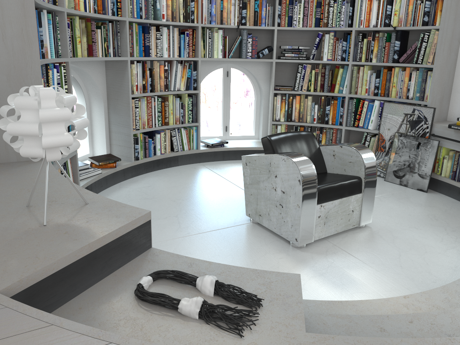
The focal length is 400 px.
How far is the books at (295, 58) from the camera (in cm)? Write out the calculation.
Endpoints: (278, 57), (308, 58)
Real size ≈ 38.9 cm
Apparent size = √((308 - 278)² + (58 - 57)²) = 30 px
Distance from the camera = focal length × real size / apparent size = 400 × 38.9 / 30 = 518.7 cm
